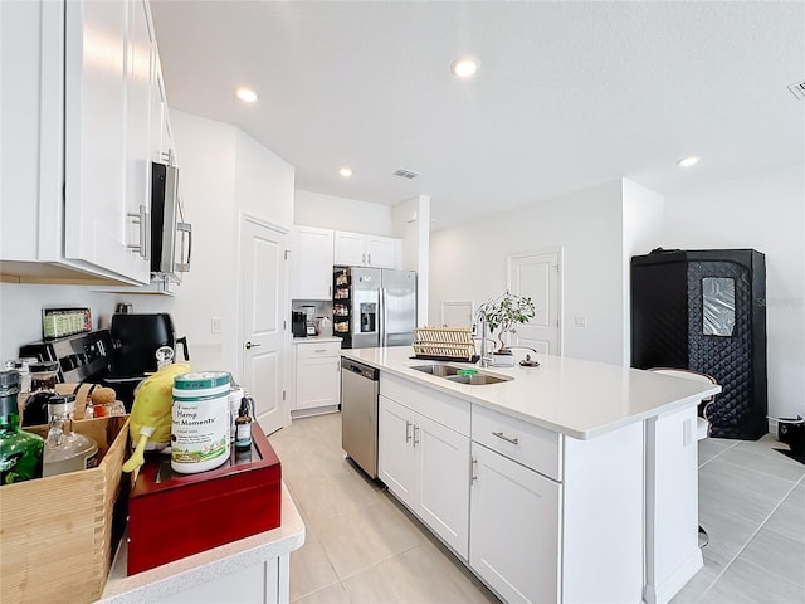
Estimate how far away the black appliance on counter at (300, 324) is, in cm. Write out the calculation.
Edge pixels: (299, 311), (299, 337)
True span ≈ 33.6 cm
Apparent span = 337 − 311 = 26 px
Focal length ≈ 340 px
Depth = focal length × true span ÷ apparent span = 340 × 33.6 ÷ 26 = 439.4 cm
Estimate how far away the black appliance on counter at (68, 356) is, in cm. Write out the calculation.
Edge pixels: (19, 358), (111, 343)
True span ≈ 39.8 cm
Apparent span = √((111 − 19)² + (358 − 343)²) = 93 px
Depth = focal length × true span ÷ apparent span = 340 × 39.8 ÷ 93 = 145.5 cm
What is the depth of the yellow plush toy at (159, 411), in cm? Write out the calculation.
Edge pixels: (173, 363), (147, 449)
True span ≈ 17.3 cm
Apparent span = √((173 − 147)² + (449 − 363)²) = 90 px
Depth = focal length × true span ÷ apparent span = 340 × 17.3 ÷ 90 = 65.4 cm
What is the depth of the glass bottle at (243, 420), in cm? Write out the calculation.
Edge pixels: (243, 395), (243, 450)
True span ≈ 12.1 cm
Apparent span = 450 − 395 = 55 px
Depth = focal length × true span ÷ apparent span = 340 × 12.1 ÷ 55 = 74.8 cm
